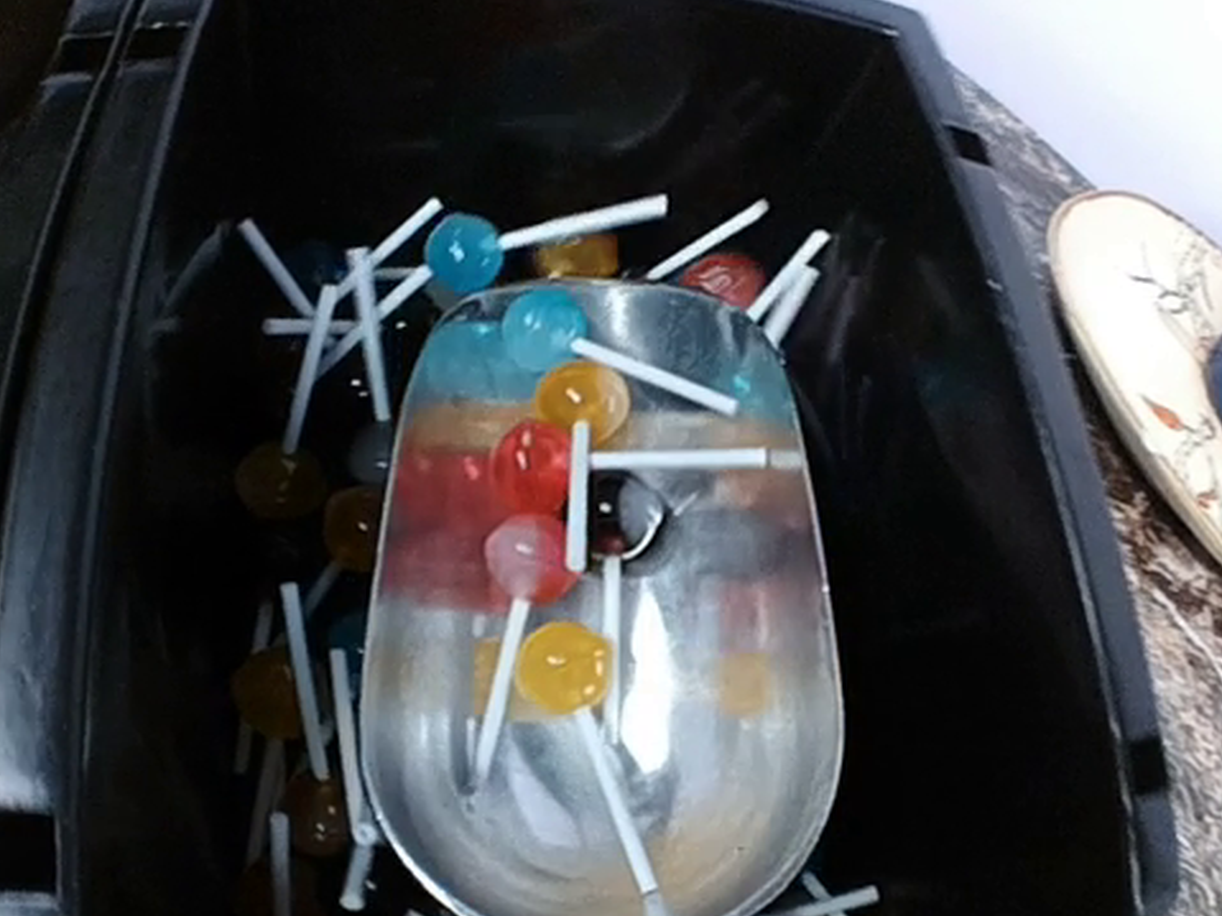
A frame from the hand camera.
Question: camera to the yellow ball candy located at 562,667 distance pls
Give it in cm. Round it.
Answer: Somewhere near 12 centimetres.

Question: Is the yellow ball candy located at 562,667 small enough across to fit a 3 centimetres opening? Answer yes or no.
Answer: yes

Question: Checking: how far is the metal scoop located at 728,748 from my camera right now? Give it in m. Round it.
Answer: Roughly 0.11 metres from the viewpoint.

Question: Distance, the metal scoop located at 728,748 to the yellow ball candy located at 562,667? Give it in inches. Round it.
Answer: Roughly 1 inch.

